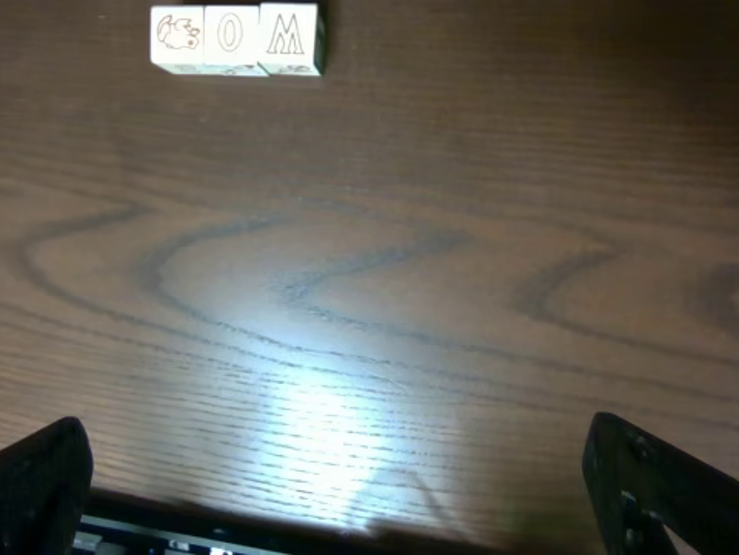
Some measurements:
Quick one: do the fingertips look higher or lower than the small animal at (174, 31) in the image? The fingertips are lower in the image.
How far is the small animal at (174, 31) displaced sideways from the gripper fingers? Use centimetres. From here, 8.3 centimetres to the left.
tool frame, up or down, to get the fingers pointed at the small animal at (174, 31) It's up.
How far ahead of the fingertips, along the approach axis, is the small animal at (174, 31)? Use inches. Something like 8.8 inches.
